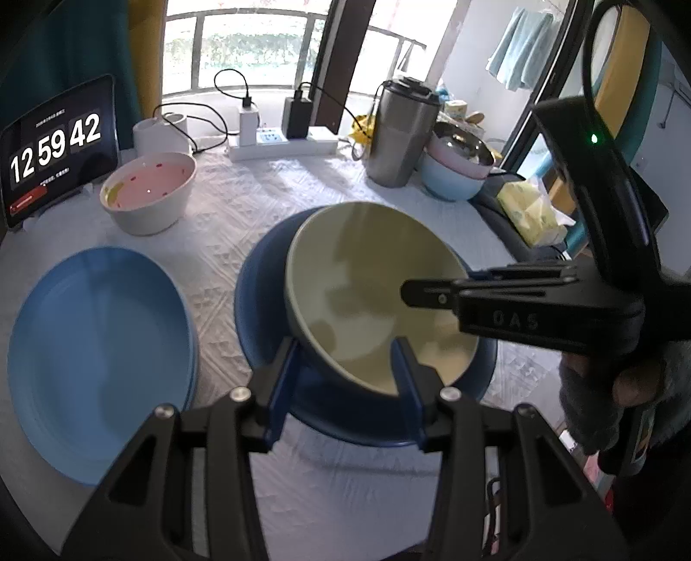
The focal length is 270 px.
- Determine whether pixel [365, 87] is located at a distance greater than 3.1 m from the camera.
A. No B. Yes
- A. No
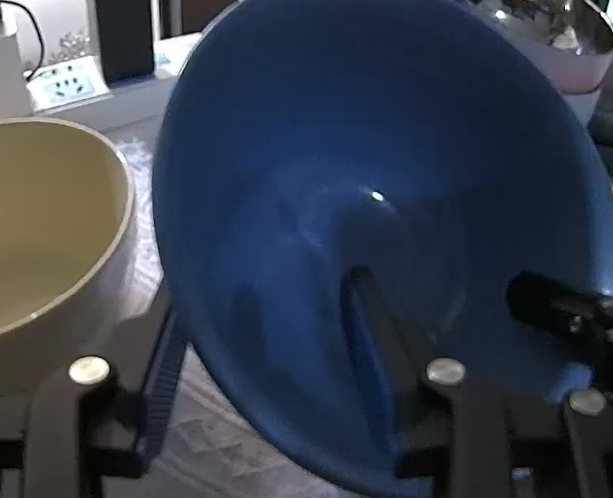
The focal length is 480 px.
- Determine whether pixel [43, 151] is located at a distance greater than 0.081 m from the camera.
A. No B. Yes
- B. Yes
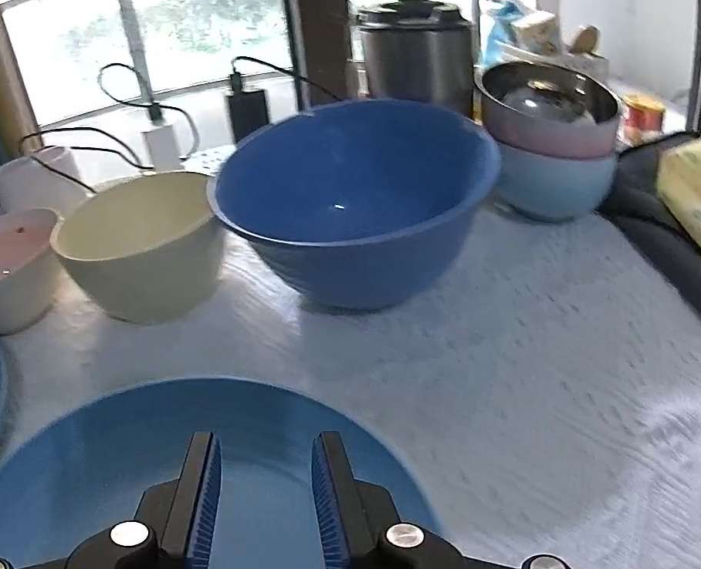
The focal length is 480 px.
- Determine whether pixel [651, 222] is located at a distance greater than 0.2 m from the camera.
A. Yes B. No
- A. Yes
